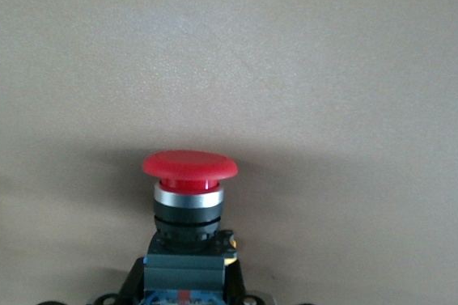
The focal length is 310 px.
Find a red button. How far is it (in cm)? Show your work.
Position in the image: (188, 171)
Edges: (145, 172), (236, 172)
Size in the image = 236 − 145 = 91 px
True size ≈ 3.6 cm
Depth = focal length × true size / size in the image = 310 × 3.6 / 91 = 12.3 cm
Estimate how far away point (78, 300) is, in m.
0.16
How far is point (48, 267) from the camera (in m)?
0.16
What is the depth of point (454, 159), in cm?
14.7
